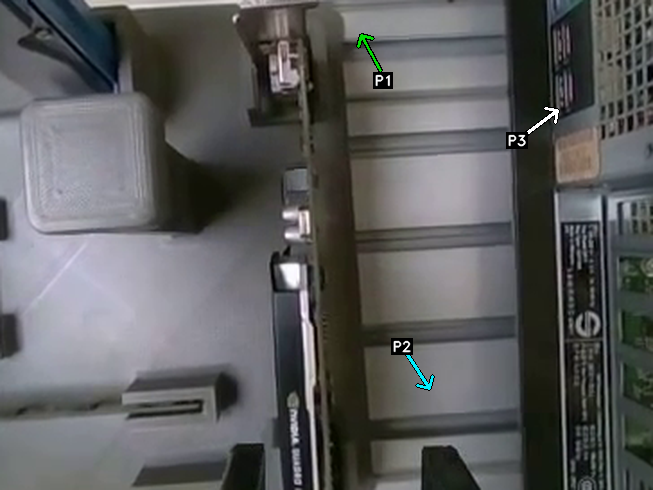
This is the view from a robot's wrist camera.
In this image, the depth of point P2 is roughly 30 centimeters.
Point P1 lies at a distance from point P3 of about 8 centimeters.
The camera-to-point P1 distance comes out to 29 centimeters.
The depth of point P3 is 27 centimeters.
